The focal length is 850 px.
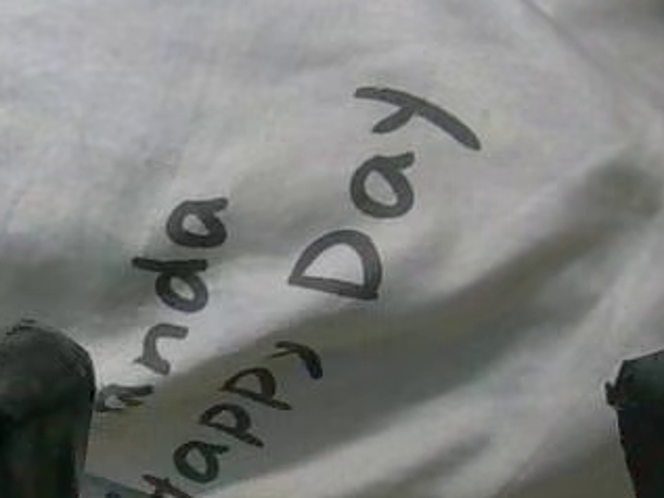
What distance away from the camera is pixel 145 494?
0.279 metres

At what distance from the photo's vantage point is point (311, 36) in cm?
22.5

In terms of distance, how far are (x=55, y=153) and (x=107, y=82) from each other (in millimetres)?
23

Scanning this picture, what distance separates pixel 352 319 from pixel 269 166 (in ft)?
0.144

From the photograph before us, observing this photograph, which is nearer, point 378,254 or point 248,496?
point 378,254

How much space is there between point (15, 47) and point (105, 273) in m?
0.064

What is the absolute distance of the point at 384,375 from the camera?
22.7 centimetres

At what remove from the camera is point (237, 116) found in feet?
0.719

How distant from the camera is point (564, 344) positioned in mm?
216

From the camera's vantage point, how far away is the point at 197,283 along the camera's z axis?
220mm

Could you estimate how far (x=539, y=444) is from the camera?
0.225 metres

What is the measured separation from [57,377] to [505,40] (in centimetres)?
17.1

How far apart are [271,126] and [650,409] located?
14.1 cm

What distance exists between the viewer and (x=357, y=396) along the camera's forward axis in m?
0.233

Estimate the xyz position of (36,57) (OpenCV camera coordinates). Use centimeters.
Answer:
(-7.7, -4.9, 22.3)

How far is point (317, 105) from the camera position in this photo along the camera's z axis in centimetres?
22.0

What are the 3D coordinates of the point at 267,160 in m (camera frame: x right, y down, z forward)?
(-0.017, -0.022, 0.217)

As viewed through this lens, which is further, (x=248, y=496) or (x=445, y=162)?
(x=248, y=496)

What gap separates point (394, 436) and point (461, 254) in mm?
59

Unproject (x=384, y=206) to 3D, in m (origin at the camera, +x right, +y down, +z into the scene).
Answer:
(0.013, -0.010, 0.214)

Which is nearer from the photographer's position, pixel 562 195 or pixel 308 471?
pixel 562 195
